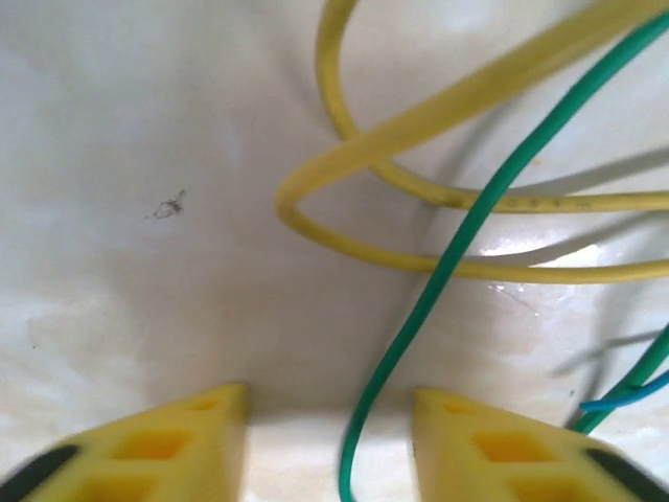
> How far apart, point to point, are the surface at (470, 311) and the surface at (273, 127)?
0.052m.
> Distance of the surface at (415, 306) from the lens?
0.081m.
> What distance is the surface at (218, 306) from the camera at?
0.083m.
